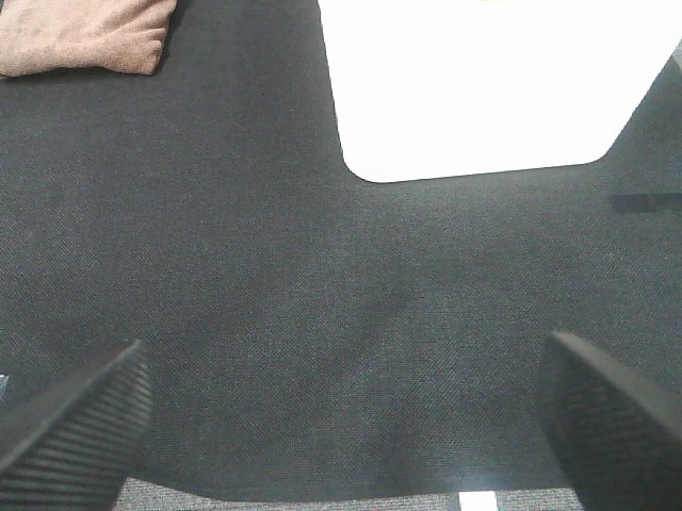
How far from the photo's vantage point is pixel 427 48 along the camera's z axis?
0.312 metres

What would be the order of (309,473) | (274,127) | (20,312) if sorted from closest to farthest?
(309,473) → (20,312) → (274,127)

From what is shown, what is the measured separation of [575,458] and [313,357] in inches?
10.22

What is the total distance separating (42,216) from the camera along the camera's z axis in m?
0.416

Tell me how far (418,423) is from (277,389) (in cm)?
9.0

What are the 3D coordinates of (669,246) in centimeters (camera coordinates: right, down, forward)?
(24.1, 0.7, 39.6)

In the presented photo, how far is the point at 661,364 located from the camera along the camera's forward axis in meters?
0.347

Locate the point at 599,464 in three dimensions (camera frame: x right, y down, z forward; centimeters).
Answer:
(4.5, 4.0, 9.4)

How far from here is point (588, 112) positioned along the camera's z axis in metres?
0.372

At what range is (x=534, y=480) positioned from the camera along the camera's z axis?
0.309 meters

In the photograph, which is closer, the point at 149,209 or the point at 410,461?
the point at 410,461

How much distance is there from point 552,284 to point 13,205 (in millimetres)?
413

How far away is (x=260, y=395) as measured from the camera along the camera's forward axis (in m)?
0.337

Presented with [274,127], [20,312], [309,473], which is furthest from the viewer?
[274,127]

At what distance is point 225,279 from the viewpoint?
384 millimetres

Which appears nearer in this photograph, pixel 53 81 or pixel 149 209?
pixel 149 209

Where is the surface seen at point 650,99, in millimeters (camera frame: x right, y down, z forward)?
(277, -123, 482)

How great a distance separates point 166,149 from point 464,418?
1.043ft

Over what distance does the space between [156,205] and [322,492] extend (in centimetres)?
24.6

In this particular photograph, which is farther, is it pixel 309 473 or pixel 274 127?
pixel 274 127

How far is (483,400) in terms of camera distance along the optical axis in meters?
0.334

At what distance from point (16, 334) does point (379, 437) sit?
25.0 centimetres

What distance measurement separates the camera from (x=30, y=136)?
46.6 cm
